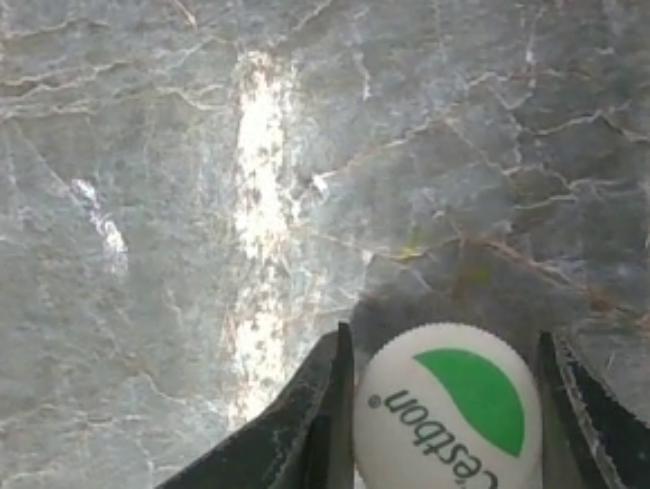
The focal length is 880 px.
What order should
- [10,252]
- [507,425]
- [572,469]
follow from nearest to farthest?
[572,469], [507,425], [10,252]

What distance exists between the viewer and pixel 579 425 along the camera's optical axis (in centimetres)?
10.3

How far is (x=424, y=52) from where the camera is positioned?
14.3 centimetres

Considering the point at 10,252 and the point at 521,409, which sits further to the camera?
the point at 10,252

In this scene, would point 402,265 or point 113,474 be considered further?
point 113,474

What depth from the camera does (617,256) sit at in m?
0.14

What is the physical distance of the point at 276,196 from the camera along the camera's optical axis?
0.15 m

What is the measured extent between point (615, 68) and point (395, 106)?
3.7 cm

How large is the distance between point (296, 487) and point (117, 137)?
0.286 feet

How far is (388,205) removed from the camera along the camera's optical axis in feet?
0.49

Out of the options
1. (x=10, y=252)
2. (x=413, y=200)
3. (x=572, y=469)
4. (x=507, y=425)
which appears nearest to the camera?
(x=572, y=469)

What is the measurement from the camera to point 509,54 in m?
0.14

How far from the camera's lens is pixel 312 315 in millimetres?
158

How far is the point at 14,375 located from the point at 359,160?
0.08 meters

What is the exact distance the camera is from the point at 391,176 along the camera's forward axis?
0.15 meters

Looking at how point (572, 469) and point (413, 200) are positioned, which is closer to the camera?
point (572, 469)

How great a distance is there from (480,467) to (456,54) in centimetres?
6.6

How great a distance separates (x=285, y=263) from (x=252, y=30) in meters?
0.04

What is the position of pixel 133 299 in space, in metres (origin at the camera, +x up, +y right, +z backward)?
(-0.010, -0.034, -0.166)

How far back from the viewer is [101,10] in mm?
156

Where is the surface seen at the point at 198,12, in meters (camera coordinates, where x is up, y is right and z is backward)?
(0.039, -0.021, -0.152)

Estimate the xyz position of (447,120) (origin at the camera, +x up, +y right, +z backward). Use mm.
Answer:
(21, 21, -145)

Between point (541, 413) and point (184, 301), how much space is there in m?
0.07
